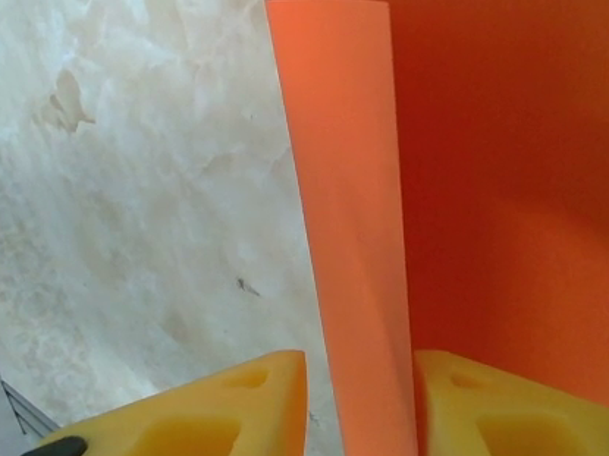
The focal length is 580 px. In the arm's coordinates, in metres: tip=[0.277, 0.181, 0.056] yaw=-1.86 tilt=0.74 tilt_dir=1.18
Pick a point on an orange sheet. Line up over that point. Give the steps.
Orange sheet: pixel (476, 203)
Spot straight below the gripper: (489, 273)
Error right in the picture ≈ -0.005 m
Error up in the picture ≈ 0.015 m
Picture right, in the arm's axes = (cos(yaw), sin(yaw)) = (cos(-1.86), sin(-1.86)) = (-0.285, -0.958)
Picture up, in the arm's axes = (-sin(yaw), cos(yaw)) = (0.958, -0.285)
Move = error right × picture right + error up × picture up = -0.005 × (-0.285, -0.958) + 0.015 × (0.958, -0.285) = (0.016, 0.001) m
Target = tip + move = (0.277, 0.181) + (0.016, 0.001) = (0.293, 0.182) m
Length of the move = √(0.016² + 0.001²) = 0.016 m
Lined up already (within 0.02 m)? 0.016 < 0.02, so yes
